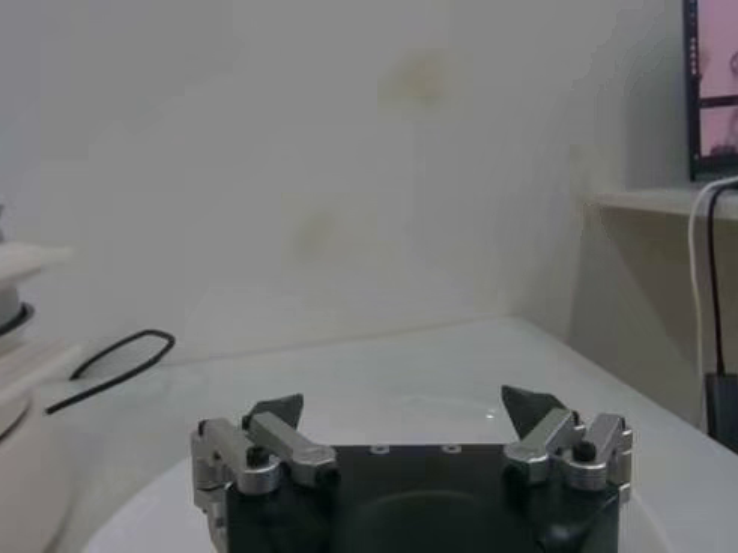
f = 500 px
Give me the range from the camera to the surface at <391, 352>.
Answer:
60.0 centimeters
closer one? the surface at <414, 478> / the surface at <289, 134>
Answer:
The surface at <414, 478>
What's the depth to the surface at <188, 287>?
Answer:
62.4 centimeters
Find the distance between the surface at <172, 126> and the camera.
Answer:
58.7 centimeters
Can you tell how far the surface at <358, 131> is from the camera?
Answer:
62.4 centimeters
